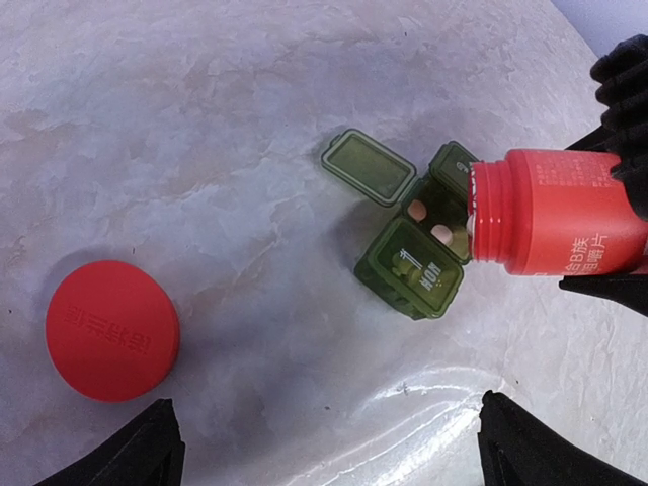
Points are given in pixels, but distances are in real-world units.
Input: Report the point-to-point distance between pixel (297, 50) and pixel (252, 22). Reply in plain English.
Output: Roughly 1.4 inches.
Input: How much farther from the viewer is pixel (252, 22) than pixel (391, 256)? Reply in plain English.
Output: Around 1.9 inches, I think.
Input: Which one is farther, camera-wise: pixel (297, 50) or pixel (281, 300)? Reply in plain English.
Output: Pixel (297, 50) is the farther one.
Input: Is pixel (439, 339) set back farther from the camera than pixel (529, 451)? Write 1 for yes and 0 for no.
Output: 1
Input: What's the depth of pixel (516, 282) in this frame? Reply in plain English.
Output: Its depth is about 7.4 inches.
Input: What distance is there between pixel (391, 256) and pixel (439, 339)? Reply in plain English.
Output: About 2.1 inches.
